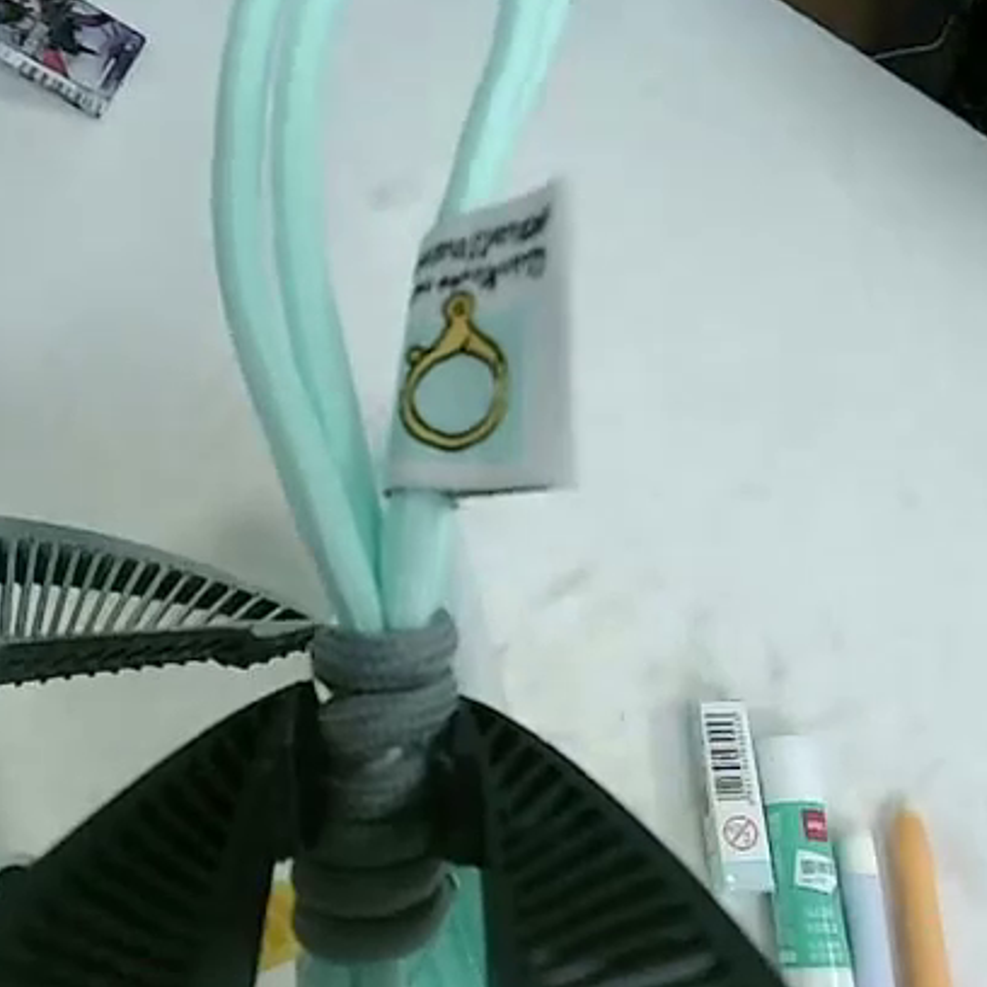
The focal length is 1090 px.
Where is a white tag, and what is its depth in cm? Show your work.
Location: (477, 356)
Opposite edges: (480, 209), (480, 494)
Size in the image = 494 - 209 = 285 px
True size: about 3.3 cm
Distance = focal length * true size / size in the image = 1090 * 3.3 / 285 = 12.6 cm
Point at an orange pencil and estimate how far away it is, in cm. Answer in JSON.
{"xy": [925, 959], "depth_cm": 31.7}
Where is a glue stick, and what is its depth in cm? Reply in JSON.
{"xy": [799, 874], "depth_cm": 31.5}
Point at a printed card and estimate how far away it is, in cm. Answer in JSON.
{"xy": [20, 27], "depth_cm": 42.3}
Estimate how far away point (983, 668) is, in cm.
35.1
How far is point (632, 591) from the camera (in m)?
0.360
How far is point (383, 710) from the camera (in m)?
0.128
